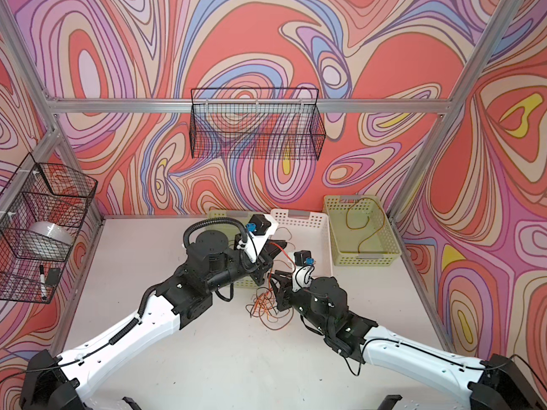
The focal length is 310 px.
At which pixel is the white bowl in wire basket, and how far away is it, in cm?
(44, 237), 70.7 cm
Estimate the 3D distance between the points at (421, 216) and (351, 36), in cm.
64.9
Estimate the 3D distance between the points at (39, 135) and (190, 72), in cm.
47.9
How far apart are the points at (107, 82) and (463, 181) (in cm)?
107.4
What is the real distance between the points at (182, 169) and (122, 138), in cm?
22.4
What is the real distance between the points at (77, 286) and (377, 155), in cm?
115.1
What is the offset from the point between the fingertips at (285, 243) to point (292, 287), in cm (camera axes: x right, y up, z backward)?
2.2, -10.0, -3.4
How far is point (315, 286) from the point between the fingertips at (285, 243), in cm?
11.3
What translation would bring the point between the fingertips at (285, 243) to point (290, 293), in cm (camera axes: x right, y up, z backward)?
1.9, -11.4, -4.0
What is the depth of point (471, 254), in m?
0.863
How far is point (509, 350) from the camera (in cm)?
75.2
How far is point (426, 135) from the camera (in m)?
1.034
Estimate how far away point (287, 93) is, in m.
0.933
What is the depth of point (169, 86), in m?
0.911
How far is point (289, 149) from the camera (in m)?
1.066
